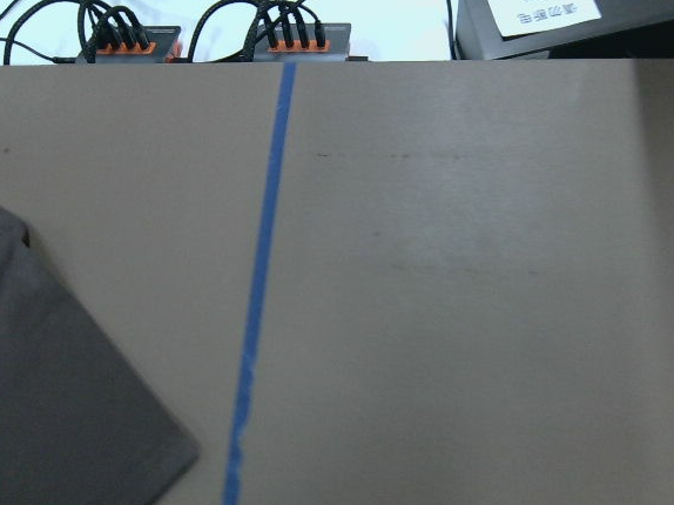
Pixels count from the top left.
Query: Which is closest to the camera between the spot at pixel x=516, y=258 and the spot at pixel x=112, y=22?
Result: The spot at pixel x=516, y=258.
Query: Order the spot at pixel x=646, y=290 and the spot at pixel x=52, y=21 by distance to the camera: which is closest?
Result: The spot at pixel x=646, y=290.
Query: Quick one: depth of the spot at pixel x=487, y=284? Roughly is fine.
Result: About 13 in.
